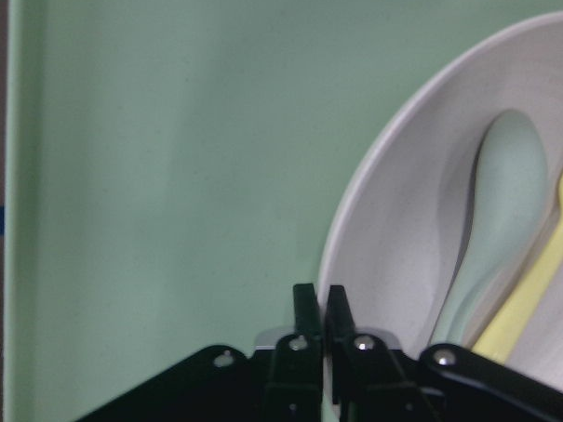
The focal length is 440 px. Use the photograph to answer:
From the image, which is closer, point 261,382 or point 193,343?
point 261,382

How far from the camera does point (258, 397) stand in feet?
0.28

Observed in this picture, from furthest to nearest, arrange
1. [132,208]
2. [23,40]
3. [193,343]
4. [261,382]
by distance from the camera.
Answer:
1. [193,343]
2. [132,208]
3. [23,40]
4. [261,382]

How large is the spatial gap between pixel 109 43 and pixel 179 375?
10.4 cm

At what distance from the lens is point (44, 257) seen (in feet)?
0.49

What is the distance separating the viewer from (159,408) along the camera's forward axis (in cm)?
9.0

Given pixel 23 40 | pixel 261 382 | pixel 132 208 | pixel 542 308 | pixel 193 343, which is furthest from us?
pixel 542 308

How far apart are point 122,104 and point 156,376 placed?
0.09m

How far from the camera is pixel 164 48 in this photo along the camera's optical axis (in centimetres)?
14.4

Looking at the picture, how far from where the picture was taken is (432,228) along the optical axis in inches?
7.43

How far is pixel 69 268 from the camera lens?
15.4 cm

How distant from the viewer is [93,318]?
0.16m

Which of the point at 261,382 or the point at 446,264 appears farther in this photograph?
the point at 446,264

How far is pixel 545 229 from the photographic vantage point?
0.20 meters

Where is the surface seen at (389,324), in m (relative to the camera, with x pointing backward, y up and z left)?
(-0.192, -0.051, -0.048)

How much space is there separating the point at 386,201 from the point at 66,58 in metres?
0.12

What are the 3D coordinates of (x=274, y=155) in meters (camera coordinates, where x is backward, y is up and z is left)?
(-0.167, 0.021, 0.003)

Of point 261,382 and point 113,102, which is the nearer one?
point 261,382

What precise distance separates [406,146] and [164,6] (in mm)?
101

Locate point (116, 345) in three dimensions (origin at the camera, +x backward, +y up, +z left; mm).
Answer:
(-167, -51, 63)

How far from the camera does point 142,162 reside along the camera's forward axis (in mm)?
152

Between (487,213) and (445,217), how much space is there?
0.057ft

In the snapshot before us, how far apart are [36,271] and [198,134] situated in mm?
73
